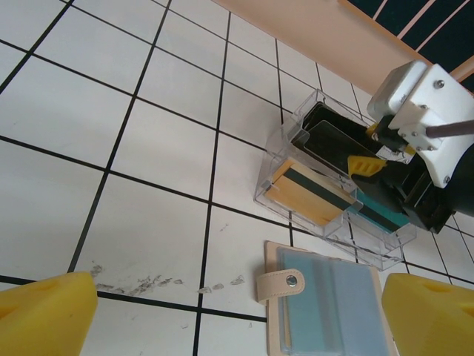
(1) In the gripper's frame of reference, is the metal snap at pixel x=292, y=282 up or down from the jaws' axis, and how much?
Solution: Down 123 millimeters
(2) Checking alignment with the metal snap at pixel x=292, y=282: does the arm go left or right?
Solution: Right
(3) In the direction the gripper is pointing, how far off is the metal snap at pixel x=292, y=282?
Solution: 122 millimeters
